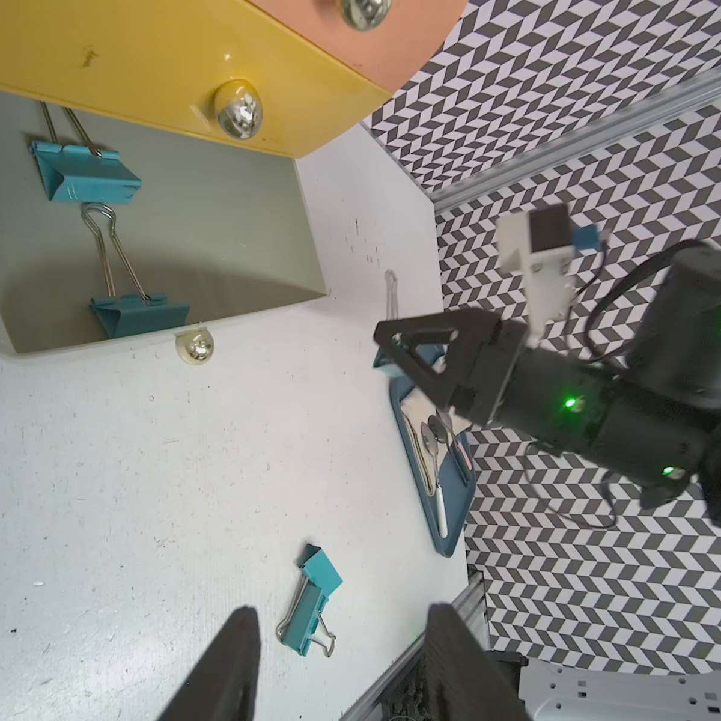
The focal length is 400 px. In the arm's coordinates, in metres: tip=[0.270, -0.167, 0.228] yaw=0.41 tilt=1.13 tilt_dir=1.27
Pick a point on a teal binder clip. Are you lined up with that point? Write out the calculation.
Teal binder clip: pixel (83, 173)
Where the gripper would land if it went straight down: (0, 559)
Error right in the image ≈ -0.010 m (as if seen from straight overhead; perspective puts the point's pixel right of the landing spot)
Error up in the image ≈ 0.204 m
Image right, in the arm's axes = (cos(yaw), sin(yaw)) = (cos(0.41), sin(0.41)) = (0.917, 0.399)
Image up, in the arm's axes = (-sin(yaw), cos(yaw)) = (-0.399, 0.917)
Move = error right × image right + error up × image up = -0.010 × (0.917, 0.399) + 0.204 × (-0.399, 0.917) = (-0.091, 0.183) m
Target = tip + move = (0.270, -0.167) + (-0.091, 0.183) = (0.179, 0.016) m
Distance to move = √((-0.091)² + 0.183²) = 0.204 m
Lined up (within 0.02 m)? 0.204 ≥ 0.02, so no
